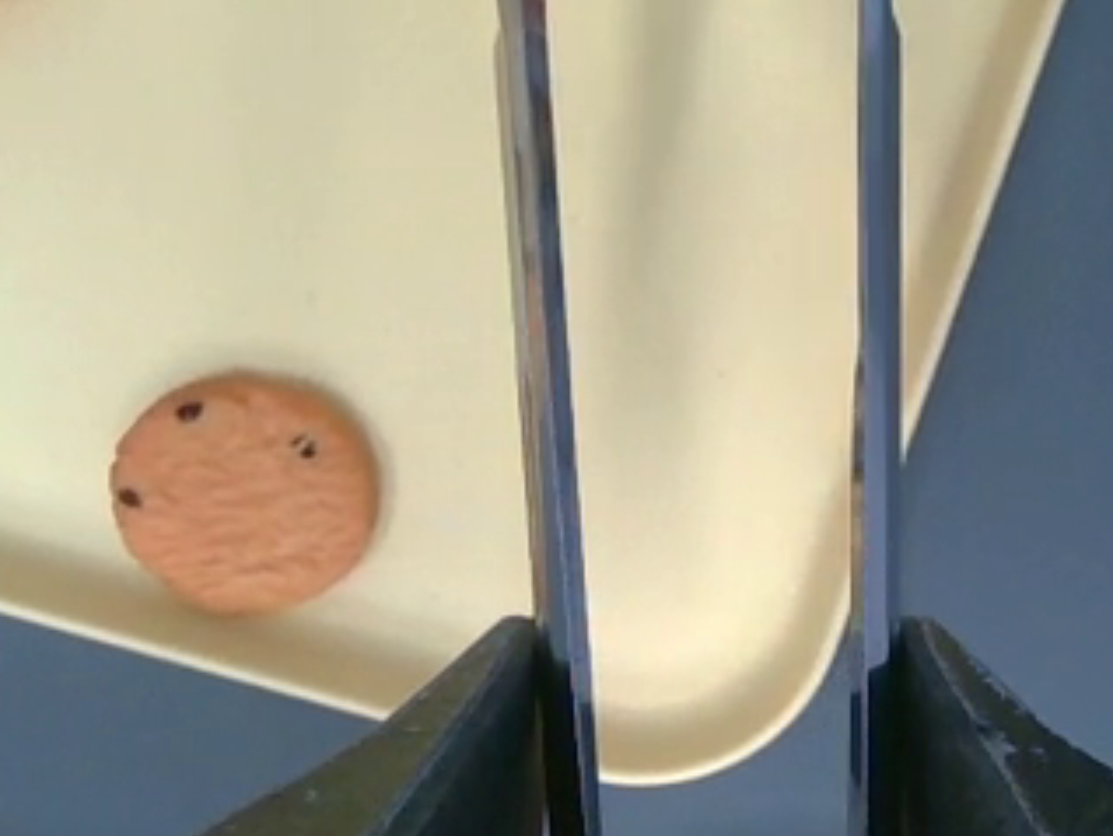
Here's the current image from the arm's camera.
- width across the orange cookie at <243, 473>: 4.4 cm.
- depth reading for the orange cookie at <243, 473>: 22.9 cm.
